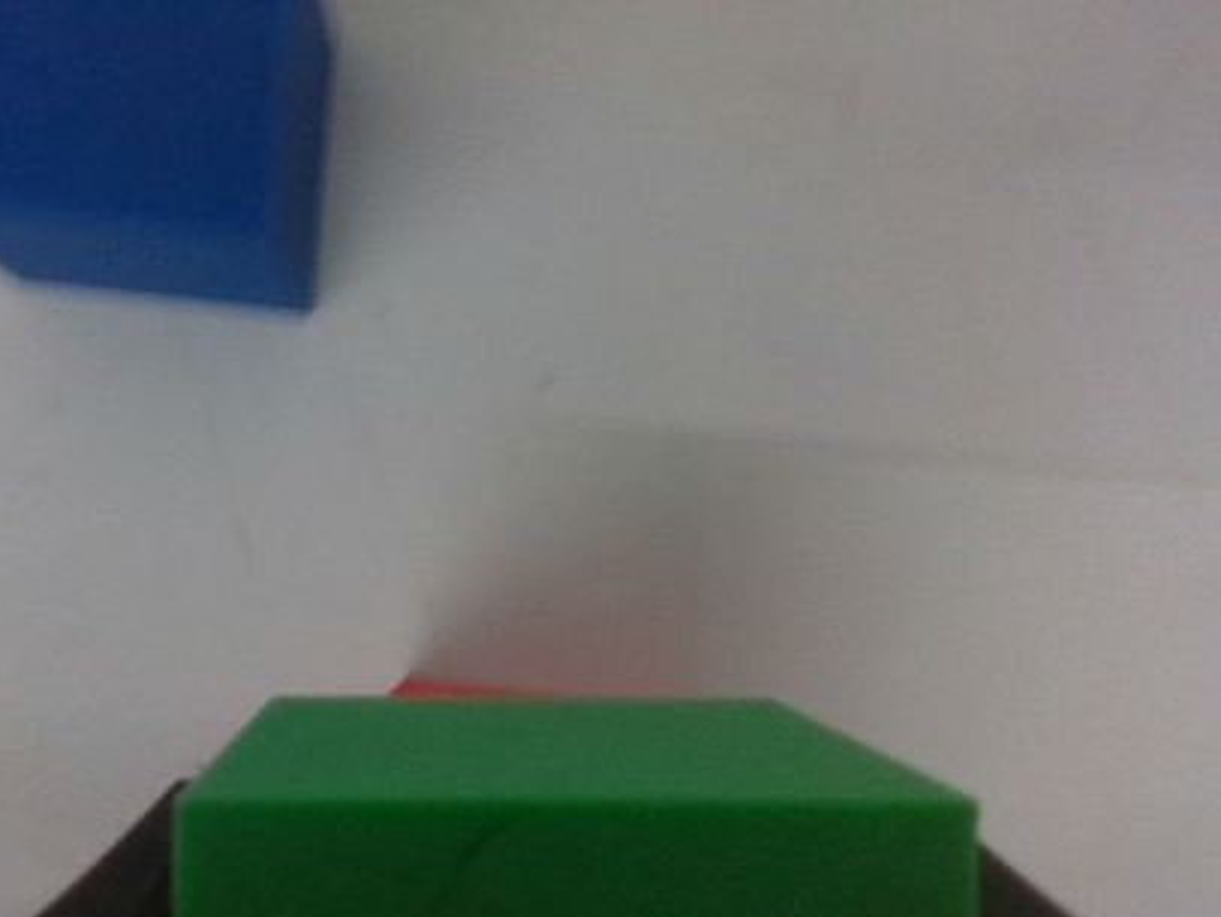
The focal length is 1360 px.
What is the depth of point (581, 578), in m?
0.221
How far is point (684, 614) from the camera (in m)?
0.221
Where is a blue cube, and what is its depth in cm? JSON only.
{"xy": [112, 118], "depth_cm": 17.8}
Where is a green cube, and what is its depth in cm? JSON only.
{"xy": [521, 888], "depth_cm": 8.7}
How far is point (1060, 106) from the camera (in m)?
0.229
